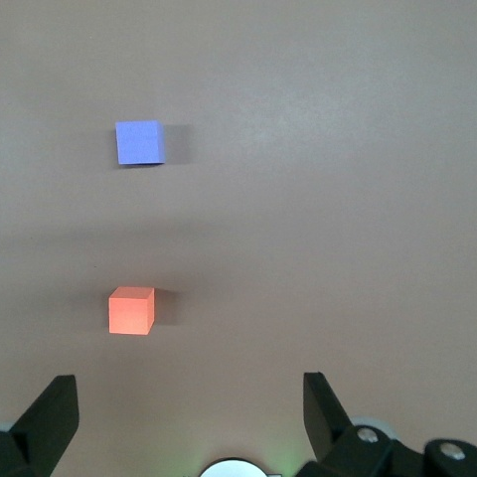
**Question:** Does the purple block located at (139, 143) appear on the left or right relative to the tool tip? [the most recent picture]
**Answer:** left

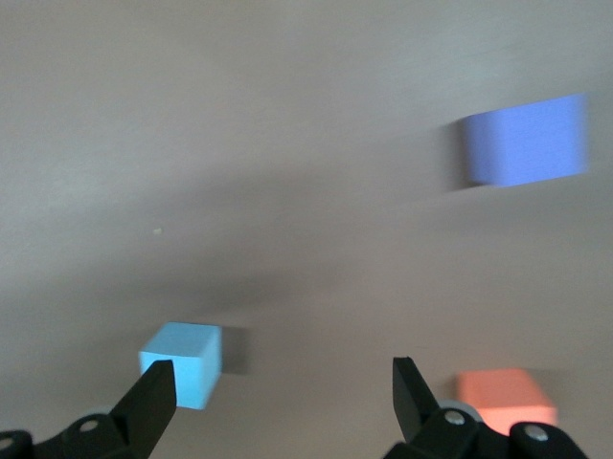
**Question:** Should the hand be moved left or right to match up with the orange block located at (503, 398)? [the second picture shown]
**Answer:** right

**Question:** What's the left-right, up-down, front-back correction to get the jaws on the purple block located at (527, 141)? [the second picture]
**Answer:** right: 17.6 centimeters / up: 11.4 centimeters / forward: 12.5 centimeters

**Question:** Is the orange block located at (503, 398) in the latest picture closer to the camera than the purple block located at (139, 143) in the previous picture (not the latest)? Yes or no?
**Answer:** yes

